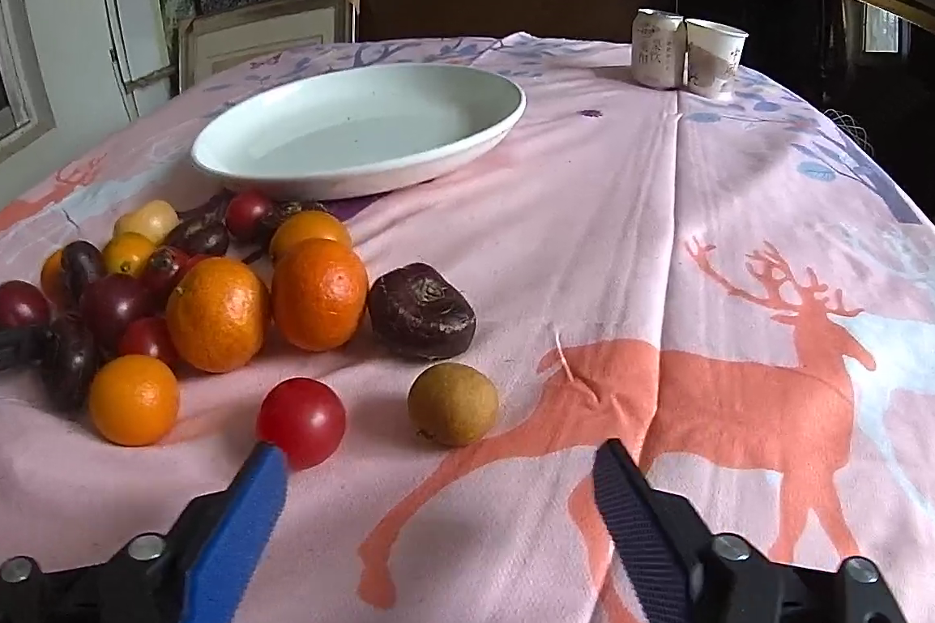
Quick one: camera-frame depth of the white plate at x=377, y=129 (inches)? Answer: around 15.3 in
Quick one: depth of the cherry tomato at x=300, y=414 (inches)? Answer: around 5.9 in
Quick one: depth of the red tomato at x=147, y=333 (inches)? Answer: around 7.3 in
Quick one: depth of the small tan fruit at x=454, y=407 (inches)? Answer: around 6.1 in
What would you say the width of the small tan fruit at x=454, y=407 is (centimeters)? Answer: around 2.9 cm
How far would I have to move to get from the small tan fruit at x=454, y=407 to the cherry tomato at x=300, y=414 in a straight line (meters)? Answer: around 0.048 m
